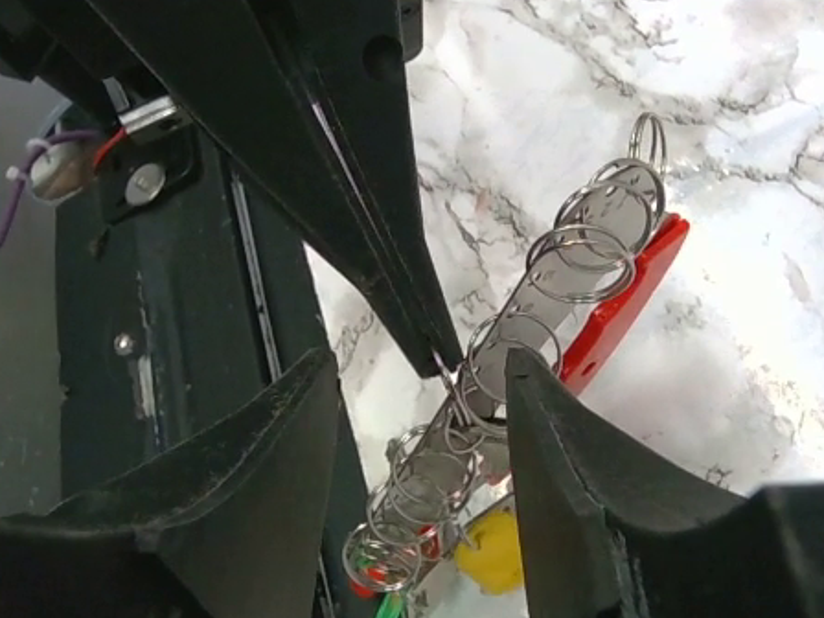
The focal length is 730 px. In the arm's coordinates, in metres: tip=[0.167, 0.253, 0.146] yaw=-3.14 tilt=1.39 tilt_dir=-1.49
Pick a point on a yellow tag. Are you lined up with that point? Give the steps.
Yellow tag: at (490, 560)
Spot straight below the gripper: (479, 414)
Offset right in the picture ~ -0.025 m
Offset up in the picture ~ -0.024 m
Picture right, in the arm's axes = (cos(yaw), sin(yaw)) = (cos(-3.14), sin(-3.14)) = (-1.000, -0.002)
Picture up, in the arm's axes = (-sin(yaw), cos(yaw)) = (0.002, -1.000)
Move = offset right * picture right + offset up * picture up = -0.025 * (-1.000, -0.002) + (-0.024) * (0.002, -1.000) = (0.025, 0.024) m
Target = tip + move = (0.167, 0.253) + (0.025, 0.024) = (0.192, 0.277) m
Length of the move = sqrt(0.025**2 + 0.024**2) = 0.035 m
Lined up (within 0.02 m)? 0.035 >= 0.02, so no
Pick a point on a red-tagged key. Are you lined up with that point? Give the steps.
Red-tagged key: at (613, 317)
Spot straight below the gripper: (479, 414)
Offset right in the picture ~ 0.029 m
Offset up in the picture ~ 0.037 m
Picture right, in the arm's axes = (cos(yaw), sin(yaw)) = (cos(-3.14), sin(-3.14)) = (-1.000, -0.002)
Picture up, in the arm's axes = (-sin(yaw), cos(yaw)) = (0.002, -1.000)
Move = offset right * picture right + offset up * picture up = 0.029 * (-1.000, -0.002) + 0.037 * (0.002, -1.000) = (-0.029, -0.037) m
Target = tip + move = (0.167, 0.253) + (-0.029, -0.037) = (0.138, 0.216) m
Length of the move = sqrt((-0.029)**2 + (-0.037)**2) = 0.047 m
Lined up (within 0.02 m)? 0.047 >= 0.02, so no
